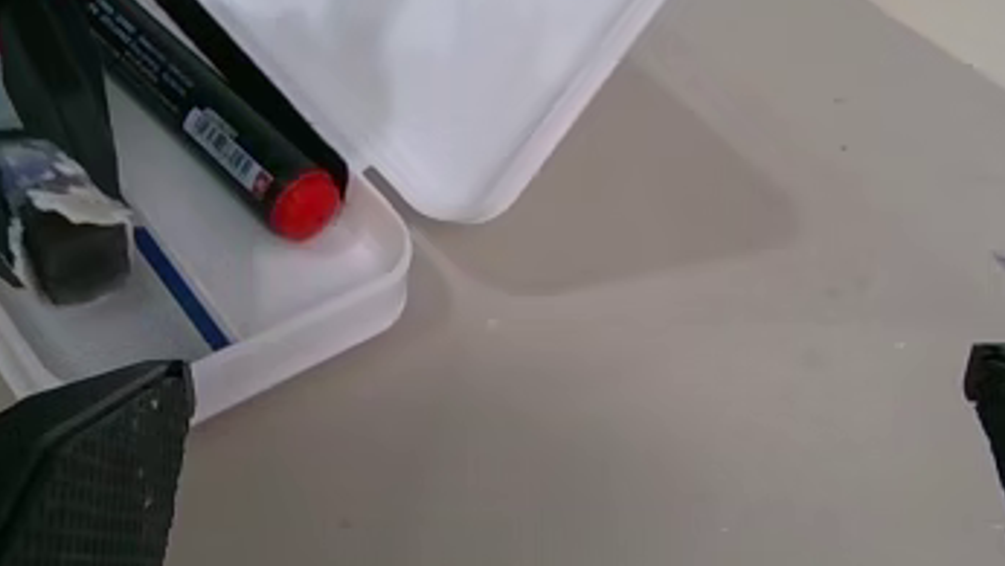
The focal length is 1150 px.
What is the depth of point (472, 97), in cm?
25.4
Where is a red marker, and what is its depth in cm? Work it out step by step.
Position in the image: (155, 65)
Opposite edges: (151, 110), (202, 58)
Size in pixels = sqrt((202 - 151)^2 + (110 - 58)^2) = 73 px
True size ≈ 1.7 cm
Depth = focal length * true size / size in pixels = 1150 * 1.7 / 73 = 26.8 cm
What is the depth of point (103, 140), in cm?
22.7
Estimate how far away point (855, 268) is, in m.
0.29
